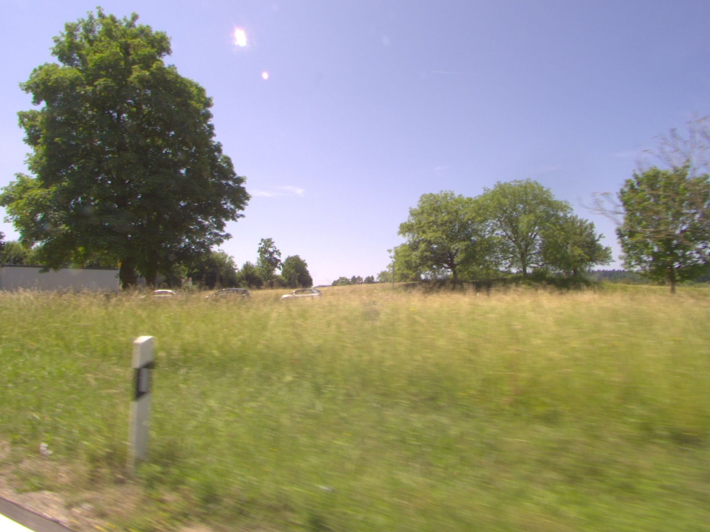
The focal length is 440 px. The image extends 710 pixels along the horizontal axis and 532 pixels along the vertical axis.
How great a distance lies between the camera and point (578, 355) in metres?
4.95

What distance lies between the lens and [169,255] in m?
22.6

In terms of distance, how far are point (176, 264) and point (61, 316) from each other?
1463 centimetres

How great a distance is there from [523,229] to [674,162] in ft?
142

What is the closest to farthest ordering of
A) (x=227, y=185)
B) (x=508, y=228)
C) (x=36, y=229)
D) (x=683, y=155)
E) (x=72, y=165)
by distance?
(x=683, y=155), (x=36, y=229), (x=72, y=165), (x=227, y=185), (x=508, y=228)

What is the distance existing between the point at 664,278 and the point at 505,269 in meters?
29.6

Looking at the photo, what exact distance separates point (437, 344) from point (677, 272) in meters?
27.0

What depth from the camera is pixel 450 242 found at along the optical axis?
5292 centimetres

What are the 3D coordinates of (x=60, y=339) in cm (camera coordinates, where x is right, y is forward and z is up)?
(-612, 911, -147)

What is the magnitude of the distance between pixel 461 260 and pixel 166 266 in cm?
3543

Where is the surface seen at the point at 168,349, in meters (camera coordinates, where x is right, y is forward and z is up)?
(-3.18, 7.45, -1.37)

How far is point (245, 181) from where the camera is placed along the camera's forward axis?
89.5 feet

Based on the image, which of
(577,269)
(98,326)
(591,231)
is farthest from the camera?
(591,231)

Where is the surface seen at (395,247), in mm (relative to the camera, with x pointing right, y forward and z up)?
(5786, 61533, 2511)

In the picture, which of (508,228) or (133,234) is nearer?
(133,234)

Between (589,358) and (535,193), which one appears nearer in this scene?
(589,358)

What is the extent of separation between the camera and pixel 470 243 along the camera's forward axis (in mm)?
50768

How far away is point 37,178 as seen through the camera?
22.3m

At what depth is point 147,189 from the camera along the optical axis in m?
19.2

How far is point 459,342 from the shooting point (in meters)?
6.50

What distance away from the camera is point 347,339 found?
6.86 meters

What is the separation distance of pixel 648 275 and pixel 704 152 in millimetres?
19146
